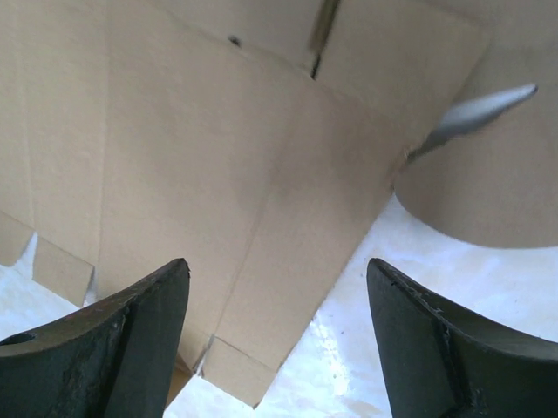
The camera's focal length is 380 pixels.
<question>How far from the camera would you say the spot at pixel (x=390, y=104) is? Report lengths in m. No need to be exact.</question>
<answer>Seen from the camera, the spot at pixel (x=390, y=104) lies at a depth of 0.14 metres.</answer>
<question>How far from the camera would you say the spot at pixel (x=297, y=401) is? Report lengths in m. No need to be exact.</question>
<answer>Seen from the camera, the spot at pixel (x=297, y=401) lies at a depth of 0.25 metres.</answer>
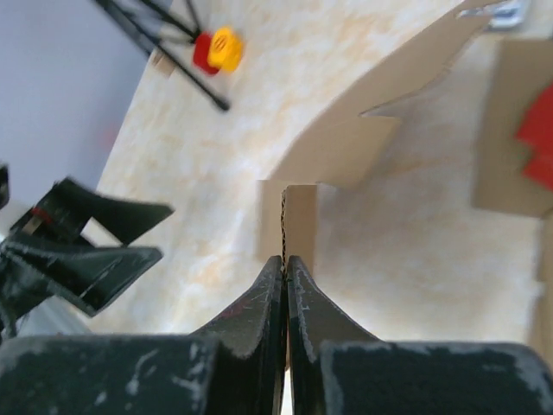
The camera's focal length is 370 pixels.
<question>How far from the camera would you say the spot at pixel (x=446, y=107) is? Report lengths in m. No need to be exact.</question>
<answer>Seen from the camera, the spot at pixel (x=446, y=107) lies at a depth of 0.41 metres.</answer>
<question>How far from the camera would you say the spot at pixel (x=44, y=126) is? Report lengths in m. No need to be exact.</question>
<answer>Seen from the camera, the spot at pixel (x=44, y=126) lies at a depth of 0.71 metres.</answer>
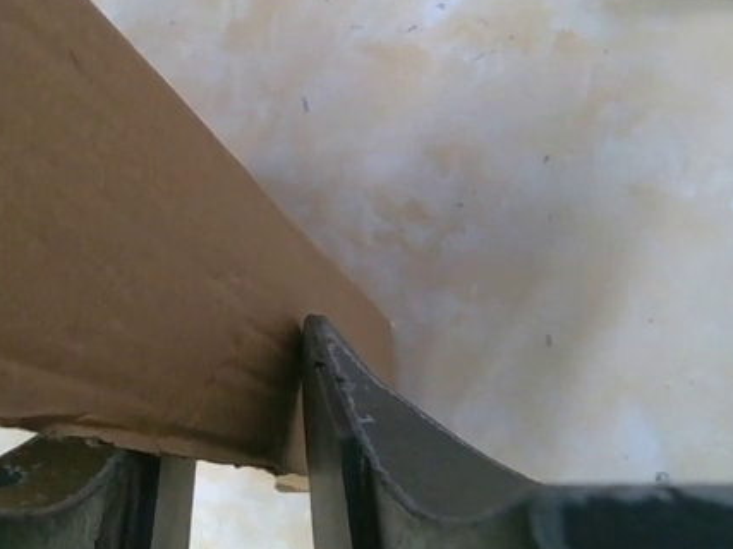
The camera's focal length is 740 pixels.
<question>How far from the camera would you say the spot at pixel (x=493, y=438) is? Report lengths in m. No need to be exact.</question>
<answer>Seen from the camera, the spot at pixel (x=493, y=438) lies at a depth of 0.21 metres.</answer>
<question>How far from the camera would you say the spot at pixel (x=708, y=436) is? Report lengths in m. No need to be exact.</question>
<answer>Seen from the camera, the spot at pixel (x=708, y=436) lies at a depth of 0.20 metres.</answer>
